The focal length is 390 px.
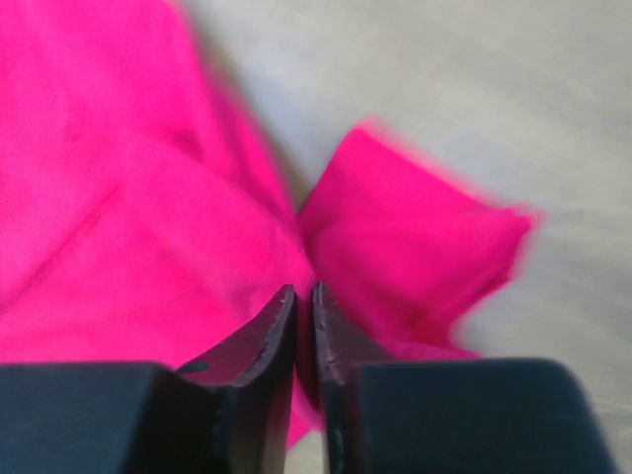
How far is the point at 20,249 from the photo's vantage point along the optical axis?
0.714 feet

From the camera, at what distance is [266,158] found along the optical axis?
0.202m

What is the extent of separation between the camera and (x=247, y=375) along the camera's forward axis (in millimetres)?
68

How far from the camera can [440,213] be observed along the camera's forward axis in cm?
19.8

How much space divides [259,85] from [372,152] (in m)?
0.070

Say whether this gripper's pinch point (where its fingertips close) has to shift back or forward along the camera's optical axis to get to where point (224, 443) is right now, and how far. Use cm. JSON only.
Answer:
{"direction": "back", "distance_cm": 9.3}

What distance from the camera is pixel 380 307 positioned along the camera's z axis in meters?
0.201

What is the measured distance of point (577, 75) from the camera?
189mm

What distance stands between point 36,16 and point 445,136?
0.226 m

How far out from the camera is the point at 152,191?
0.677 feet

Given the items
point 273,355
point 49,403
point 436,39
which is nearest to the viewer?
point 49,403

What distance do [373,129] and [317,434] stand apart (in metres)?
0.170

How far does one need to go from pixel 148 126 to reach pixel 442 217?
16.1cm

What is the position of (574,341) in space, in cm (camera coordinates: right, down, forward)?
(13.2, 5.2, 19.9)

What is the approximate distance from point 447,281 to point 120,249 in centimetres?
17.7

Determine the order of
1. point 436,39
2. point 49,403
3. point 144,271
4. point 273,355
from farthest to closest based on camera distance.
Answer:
point 144,271, point 436,39, point 273,355, point 49,403

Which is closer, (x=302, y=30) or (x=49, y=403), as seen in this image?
(x=49, y=403)

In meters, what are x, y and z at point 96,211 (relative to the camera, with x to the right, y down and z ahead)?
(-0.123, -0.016, 0.214)

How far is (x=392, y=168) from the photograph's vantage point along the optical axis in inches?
7.87

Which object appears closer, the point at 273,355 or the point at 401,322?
the point at 273,355

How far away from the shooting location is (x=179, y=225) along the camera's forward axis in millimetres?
205

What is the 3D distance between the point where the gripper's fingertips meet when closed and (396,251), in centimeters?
6.9

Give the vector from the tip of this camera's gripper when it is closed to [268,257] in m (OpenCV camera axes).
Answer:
(-0.020, -0.010, 0.050)

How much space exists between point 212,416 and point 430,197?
17.1cm

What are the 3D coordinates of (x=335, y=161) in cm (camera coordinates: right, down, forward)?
(0.9, -4.1, 20.2)

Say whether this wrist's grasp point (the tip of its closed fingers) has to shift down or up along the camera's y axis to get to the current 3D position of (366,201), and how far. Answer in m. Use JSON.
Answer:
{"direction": "up", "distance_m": 0.039}

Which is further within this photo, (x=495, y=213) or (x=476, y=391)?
(x=495, y=213)
